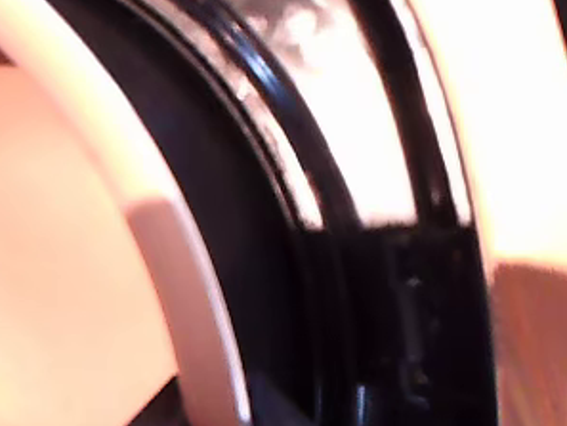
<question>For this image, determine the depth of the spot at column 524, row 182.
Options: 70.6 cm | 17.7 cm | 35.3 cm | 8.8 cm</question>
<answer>35.3 cm</answer>
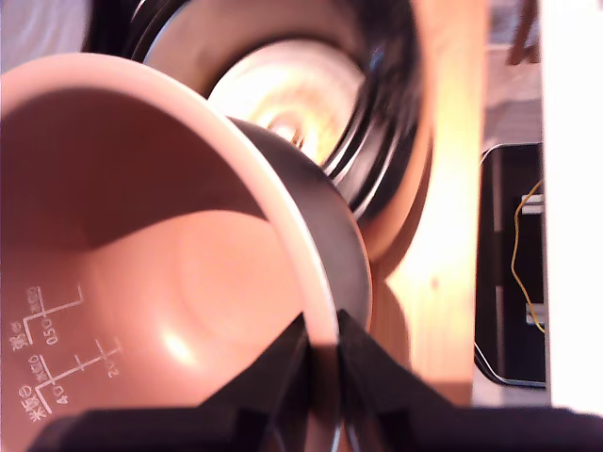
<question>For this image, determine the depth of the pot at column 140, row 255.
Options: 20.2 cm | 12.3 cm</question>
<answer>20.2 cm</answer>
